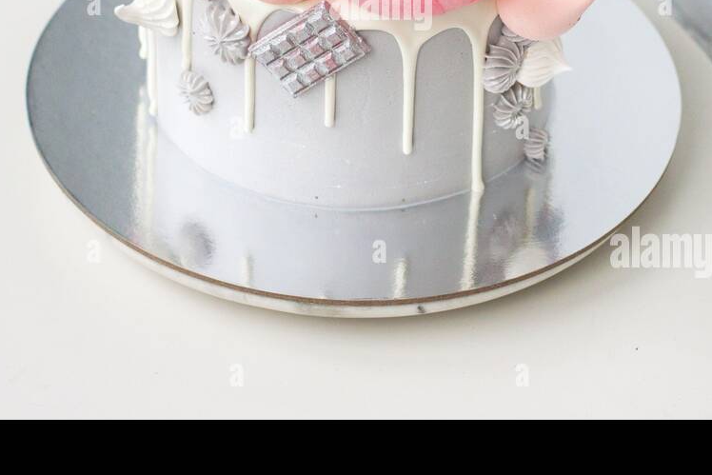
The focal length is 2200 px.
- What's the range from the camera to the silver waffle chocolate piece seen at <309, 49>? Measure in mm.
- approximately 785 mm
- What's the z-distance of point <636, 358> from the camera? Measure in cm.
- approximately 80.7 cm
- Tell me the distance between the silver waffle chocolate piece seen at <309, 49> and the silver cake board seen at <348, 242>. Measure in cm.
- approximately 7.6 cm
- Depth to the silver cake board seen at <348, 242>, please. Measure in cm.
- approximately 80.9 cm
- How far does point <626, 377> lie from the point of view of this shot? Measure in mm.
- approximately 800 mm
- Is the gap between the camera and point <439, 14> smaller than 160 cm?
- yes
